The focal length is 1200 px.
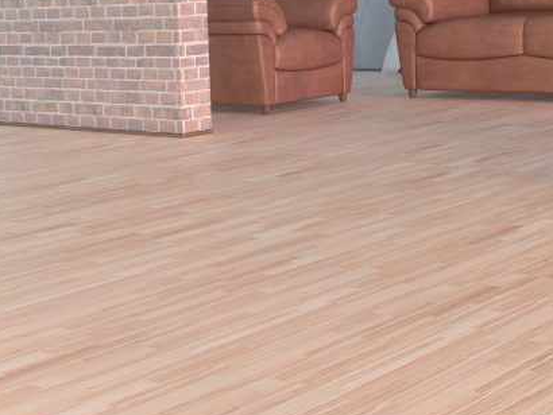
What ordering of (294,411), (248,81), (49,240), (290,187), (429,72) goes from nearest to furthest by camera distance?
(294,411) < (49,240) < (290,187) < (248,81) < (429,72)

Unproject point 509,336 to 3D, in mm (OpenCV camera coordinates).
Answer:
(419, 231, 2261)

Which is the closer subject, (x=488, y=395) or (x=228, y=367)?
(x=488, y=395)

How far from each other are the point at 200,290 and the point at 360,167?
69.9 inches

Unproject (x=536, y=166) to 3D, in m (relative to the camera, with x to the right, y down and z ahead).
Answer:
(0.89, -0.15, 4.23)

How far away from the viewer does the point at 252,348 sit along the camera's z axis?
2206mm

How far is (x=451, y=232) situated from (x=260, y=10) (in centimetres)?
306

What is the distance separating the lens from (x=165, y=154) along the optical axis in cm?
481

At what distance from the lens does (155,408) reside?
190cm

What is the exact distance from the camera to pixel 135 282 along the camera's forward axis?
2.71 metres

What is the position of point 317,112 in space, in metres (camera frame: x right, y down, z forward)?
(0.21, -0.49, 6.21)

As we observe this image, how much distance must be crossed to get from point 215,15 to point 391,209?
2871mm

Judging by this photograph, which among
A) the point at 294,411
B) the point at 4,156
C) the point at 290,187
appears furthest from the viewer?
the point at 4,156

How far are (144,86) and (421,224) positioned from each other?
95.2 inches

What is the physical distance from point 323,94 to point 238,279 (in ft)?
12.8

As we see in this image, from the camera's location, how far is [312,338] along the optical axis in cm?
226

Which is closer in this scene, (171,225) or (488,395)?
(488,395)

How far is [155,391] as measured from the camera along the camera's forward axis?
198 cm

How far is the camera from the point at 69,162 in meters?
4.65

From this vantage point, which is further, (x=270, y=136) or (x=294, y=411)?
(x=270, y=136)

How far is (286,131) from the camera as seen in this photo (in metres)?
5.45

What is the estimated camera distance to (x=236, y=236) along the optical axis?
318 cm

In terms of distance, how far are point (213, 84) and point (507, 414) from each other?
4.58 m
